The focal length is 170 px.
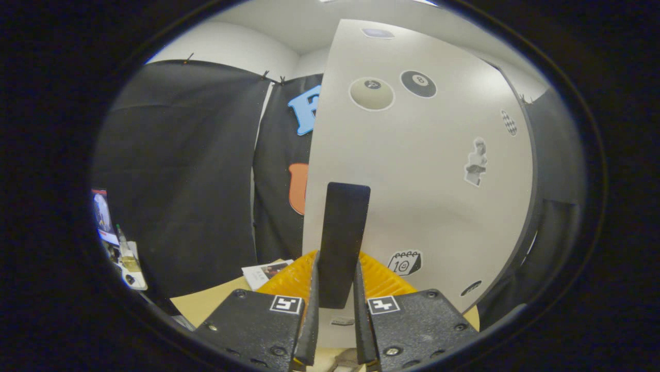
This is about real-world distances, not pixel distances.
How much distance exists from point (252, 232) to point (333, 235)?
1.092m

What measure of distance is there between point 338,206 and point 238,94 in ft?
3.662

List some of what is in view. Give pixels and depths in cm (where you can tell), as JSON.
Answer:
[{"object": "pale ball", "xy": [372, 93]}, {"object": "printed sheet", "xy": [265, 273], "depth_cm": 53.5}, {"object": "dark handle", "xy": [343, 237], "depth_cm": 12.5}, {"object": "black ball", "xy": [418, 83]}, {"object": "calendar sticker", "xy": [406, 262]}, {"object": "shoe cabinet door", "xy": [423, 170]}]

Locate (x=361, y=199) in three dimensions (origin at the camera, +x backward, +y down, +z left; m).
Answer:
(-0.125, 0.010, -0.020)

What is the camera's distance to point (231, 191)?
0.841m

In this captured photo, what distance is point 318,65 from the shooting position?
1.165m

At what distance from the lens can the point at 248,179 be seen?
0.925m

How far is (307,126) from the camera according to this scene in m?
0.901

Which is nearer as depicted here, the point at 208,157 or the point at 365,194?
the point at 365,194

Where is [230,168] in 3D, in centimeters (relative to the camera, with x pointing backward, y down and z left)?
(-82.6, -13.1, 60.8)

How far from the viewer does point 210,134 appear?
68.4 cm

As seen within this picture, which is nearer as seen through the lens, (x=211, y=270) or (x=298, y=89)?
(x=211, y=270)

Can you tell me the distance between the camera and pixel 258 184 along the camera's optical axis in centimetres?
97.2

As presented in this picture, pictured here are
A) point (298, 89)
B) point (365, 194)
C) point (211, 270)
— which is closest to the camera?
point (365, 194)

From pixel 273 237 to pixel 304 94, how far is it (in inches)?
42.38

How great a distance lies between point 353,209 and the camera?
0.409 ft

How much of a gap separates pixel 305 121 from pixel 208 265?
120.6 cm

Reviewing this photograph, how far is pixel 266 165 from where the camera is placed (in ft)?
3.118
